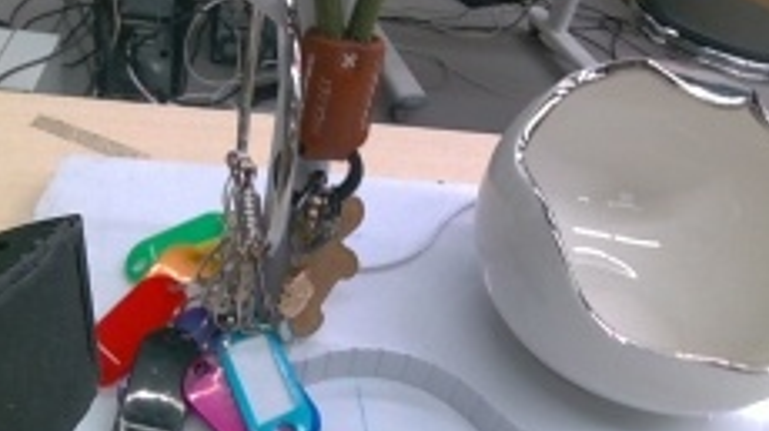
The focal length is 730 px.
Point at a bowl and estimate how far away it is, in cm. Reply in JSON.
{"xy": [656, 198], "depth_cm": 31.2}
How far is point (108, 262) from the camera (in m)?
0.30
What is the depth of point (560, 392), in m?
0.28
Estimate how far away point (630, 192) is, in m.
0.31
